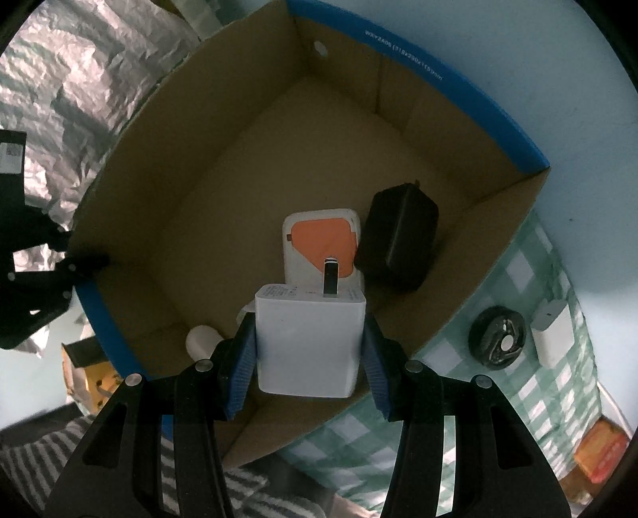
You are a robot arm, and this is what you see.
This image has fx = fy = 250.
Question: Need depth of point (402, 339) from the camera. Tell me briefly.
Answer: 0.116m, roughly.

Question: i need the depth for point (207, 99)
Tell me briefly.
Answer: Roughly 0.159m from the viewpoint.

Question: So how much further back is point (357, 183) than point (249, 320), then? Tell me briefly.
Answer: By about 0.095m.

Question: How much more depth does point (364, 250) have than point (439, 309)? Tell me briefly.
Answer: Around 0.063m, I think.

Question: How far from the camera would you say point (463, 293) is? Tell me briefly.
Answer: 0.097m from the camera.

